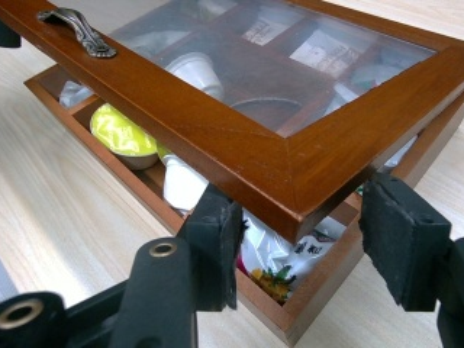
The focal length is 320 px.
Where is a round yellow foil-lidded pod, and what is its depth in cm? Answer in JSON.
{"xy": [113, 129], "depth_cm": 20.3}
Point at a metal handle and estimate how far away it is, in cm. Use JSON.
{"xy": [99, 50], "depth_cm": 13.0}
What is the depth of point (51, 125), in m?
0.280
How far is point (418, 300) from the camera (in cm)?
7.5
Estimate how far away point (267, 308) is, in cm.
12.1
